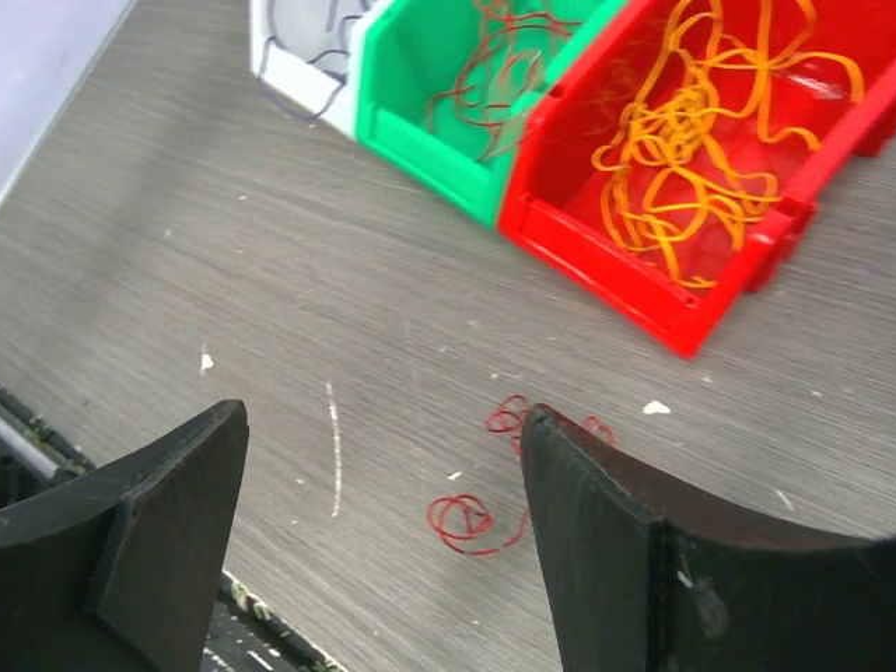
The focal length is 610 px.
Input: Tool tip moves 100 mm along its heading. Still short of the red plastic bin seen at column 536, row 223 afterwards?
Output: yes
Input: By how much, and which way, is the green plastic bin seen at column 422, row 38 off to the side of the gripper (mm)? Reply in plain English.
Output: Should be 22 mm right.
Input: Based on this wrist cam shot, is the red plastic bin seen at column 536, row 223 left of where the TCP is now?
Output: no
Input: how far do the fingers have to go forward to get to the green plastic bin seen at column 422, row 38
Give it in mm. Reply in plain English.
Output: Something like 291 mm.
